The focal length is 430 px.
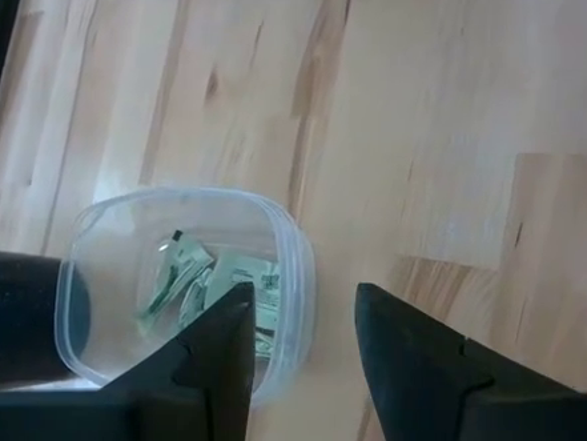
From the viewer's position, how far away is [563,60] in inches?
6.98

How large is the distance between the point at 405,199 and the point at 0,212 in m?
0.35

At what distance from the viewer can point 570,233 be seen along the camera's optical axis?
0.545ft

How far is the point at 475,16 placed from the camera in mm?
196

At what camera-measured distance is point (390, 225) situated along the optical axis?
0.651ft

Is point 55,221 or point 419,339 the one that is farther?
point 55,221

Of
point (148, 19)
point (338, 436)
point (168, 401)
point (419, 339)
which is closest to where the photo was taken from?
point (168, 401)

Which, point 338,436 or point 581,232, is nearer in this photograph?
point 581,232

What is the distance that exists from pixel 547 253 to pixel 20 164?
38.8cm

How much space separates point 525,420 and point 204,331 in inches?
1.97

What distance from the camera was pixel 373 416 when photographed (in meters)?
0.19

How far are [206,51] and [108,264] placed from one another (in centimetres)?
15.5

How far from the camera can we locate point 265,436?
0.21 m

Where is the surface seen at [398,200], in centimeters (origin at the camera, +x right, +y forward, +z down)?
(4.7, 19.9, -0.9)

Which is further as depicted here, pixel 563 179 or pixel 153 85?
pixel 153 85

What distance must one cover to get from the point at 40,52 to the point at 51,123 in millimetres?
78

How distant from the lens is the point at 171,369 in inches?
2.44

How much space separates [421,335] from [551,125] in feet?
0.45

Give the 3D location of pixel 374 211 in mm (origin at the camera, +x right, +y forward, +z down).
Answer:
(37, 203, -4)

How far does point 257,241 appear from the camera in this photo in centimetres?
23.0

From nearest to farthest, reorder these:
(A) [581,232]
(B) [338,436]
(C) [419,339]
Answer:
(C) [419,339] → (A) [581,232] → (B) [338,436]

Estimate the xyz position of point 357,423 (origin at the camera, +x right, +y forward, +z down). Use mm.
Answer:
(28, 190, 89)

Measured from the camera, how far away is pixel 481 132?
187 millimetres
